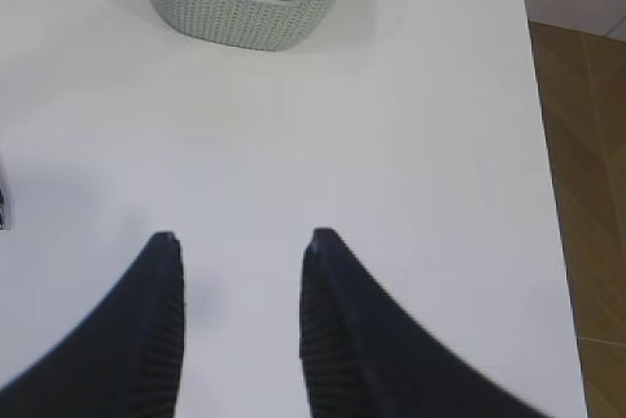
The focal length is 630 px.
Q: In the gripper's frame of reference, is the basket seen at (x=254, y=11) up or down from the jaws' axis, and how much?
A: 1.9 inches down
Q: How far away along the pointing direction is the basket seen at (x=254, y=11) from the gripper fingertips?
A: Roughly 13.8 inches
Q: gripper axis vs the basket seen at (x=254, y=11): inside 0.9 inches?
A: Nope
